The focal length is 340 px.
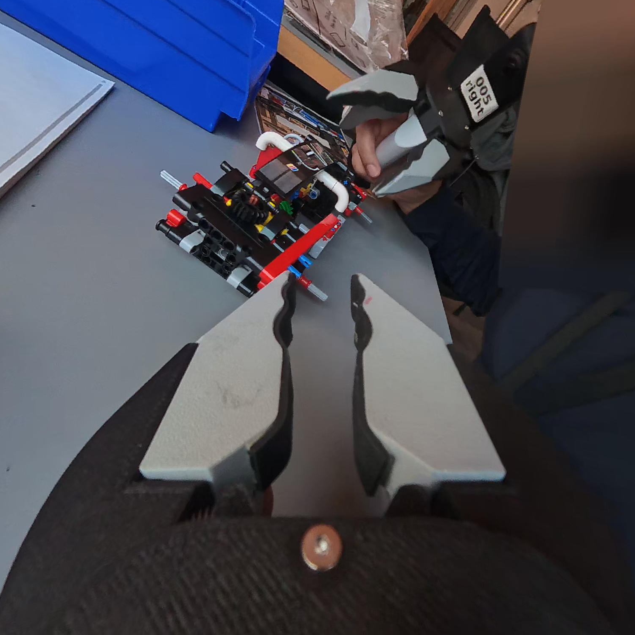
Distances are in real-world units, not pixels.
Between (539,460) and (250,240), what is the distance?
155 mm

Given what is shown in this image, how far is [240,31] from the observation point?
9.99 inches

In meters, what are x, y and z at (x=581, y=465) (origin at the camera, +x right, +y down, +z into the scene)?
(0.176, 0.098, 0.225)

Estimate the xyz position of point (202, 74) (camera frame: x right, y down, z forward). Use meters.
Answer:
(-0.095, -0.202, 0.280)

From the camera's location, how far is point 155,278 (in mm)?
192

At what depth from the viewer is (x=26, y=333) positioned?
0.468 feet

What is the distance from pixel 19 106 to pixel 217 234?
0.16 meters

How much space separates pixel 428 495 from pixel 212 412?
4.7 centimetres

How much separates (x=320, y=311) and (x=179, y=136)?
195 mm

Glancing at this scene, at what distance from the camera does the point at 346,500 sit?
17.3cm

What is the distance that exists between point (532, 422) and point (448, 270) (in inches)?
16.35

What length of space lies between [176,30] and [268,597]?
0.35 metres

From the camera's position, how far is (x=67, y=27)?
0.27 meters

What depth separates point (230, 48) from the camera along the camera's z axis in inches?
10.36

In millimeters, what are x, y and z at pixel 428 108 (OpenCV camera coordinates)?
(101, -191, 304)

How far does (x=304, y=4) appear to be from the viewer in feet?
1.73

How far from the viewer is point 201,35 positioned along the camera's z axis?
25.9 cm

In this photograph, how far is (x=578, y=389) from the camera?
0.24 meters
